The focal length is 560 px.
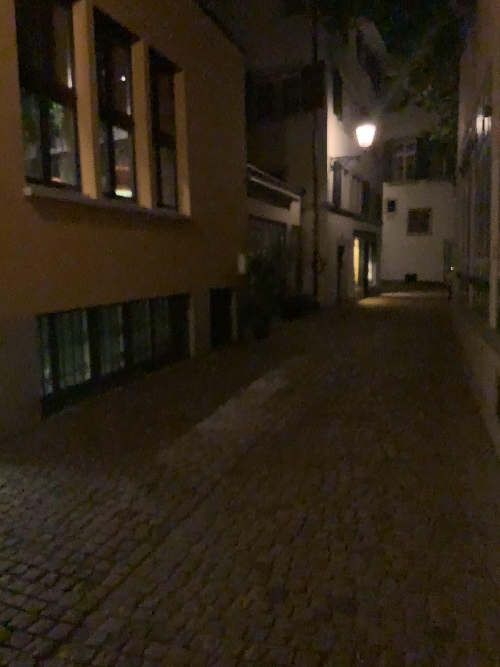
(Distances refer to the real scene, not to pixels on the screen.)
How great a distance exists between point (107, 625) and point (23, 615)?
38cm

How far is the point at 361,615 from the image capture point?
92.7 inches

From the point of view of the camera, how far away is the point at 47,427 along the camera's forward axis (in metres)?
4.88

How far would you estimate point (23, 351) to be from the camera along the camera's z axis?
489cm

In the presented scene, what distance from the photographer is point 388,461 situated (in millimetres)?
4039

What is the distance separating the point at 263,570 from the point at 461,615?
901 mm

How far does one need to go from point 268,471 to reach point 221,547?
41.7 inches

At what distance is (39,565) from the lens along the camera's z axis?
2816 mm

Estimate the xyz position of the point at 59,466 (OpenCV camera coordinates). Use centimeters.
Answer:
(-137, 101, 406)

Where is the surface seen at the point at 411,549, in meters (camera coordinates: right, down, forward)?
(0.82, 1.13, 2.84)

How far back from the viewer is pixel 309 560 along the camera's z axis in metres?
2.79

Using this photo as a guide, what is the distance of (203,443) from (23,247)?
231cm

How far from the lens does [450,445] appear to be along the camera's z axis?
430 centimetres

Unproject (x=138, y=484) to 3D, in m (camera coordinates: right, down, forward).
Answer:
(-0.74, 1.06, 3.76)

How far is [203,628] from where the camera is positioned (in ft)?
7.65

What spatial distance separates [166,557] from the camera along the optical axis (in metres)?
2.87
